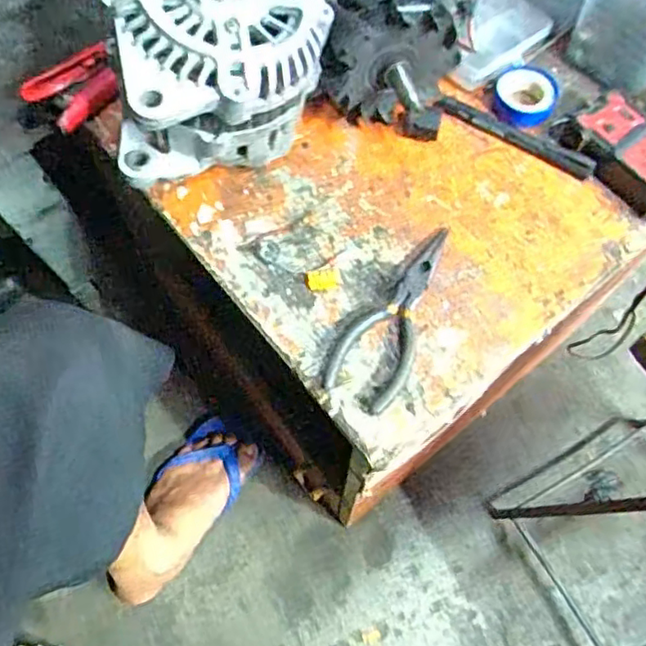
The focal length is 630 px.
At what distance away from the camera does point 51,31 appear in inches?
20.96

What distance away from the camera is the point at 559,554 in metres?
0.854

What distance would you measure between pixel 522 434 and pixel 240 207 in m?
0.611

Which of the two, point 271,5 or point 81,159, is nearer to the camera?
point 271,5

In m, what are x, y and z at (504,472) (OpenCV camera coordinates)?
(0.258, 0.213, 0.899)

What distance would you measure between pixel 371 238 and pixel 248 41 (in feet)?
0.539

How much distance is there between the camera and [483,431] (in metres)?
0.919

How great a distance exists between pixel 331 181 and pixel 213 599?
0.599m

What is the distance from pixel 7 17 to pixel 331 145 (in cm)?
28.1

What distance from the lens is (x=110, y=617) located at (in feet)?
2.692

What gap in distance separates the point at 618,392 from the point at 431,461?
0.309 metres

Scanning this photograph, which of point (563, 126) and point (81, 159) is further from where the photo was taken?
point (81, 159)

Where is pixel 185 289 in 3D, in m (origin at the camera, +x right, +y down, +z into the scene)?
(-0.178, -0.043, 0.816)

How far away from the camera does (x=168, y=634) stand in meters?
0.810

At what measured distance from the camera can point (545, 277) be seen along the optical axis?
466 millimetres

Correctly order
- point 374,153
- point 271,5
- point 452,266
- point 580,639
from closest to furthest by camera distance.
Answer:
point 271,5 < point 452,266 < point 374,153 < point 580,639

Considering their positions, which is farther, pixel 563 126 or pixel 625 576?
pixel 625 576

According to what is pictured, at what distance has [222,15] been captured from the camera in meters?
0.395

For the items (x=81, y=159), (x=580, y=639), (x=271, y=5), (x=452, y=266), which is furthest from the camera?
(x=580, y=639)

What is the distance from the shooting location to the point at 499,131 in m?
0.518

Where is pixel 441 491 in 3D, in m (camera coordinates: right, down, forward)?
(0.168, 0.237, 0.888)

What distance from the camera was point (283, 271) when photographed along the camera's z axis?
1.544 ft

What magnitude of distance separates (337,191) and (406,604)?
1.936 ft
